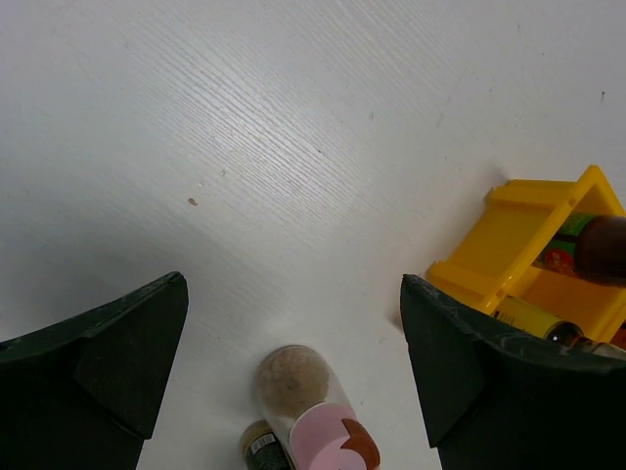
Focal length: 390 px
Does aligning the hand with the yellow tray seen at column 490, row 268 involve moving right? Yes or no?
yes
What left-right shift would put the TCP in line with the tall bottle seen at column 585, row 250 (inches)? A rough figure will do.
right 8in
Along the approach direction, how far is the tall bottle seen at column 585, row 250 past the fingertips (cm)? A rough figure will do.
9cm
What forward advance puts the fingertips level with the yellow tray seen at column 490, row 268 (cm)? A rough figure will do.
9cm
